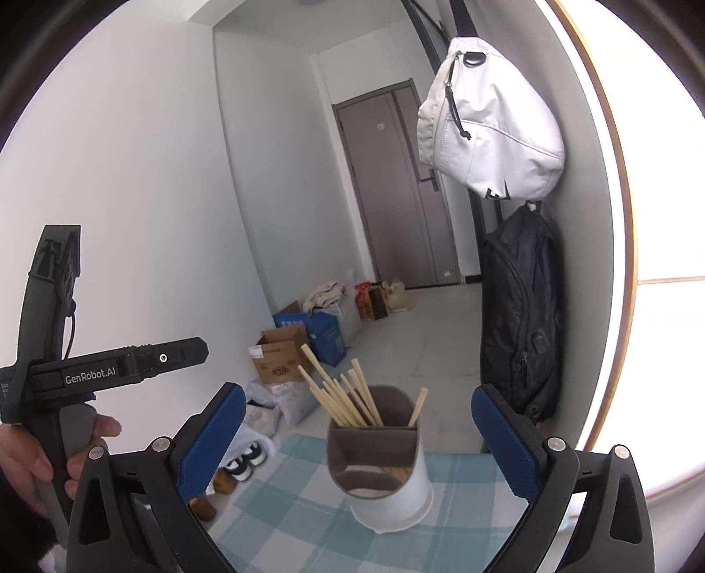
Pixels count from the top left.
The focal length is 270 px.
### Is the surface at column 297, row 407 in front of the surface at column 281, row 306, as seen from the camera? (yes/no)
yes

### Guess how far the surface at column 268, row 103 is from the lens.
1.49 m

### Distance of the surface at column 540, row 254 from the lens?
0.36 m

### How much is the distance from the surface at column 281, row 306 to the surface at column 384, row 111?
1.99 m

### From the camera's point of view, which is nearer: the surface at column 434, row 522 or the surface at column 235, row 378?
the surface at column 434, row 522

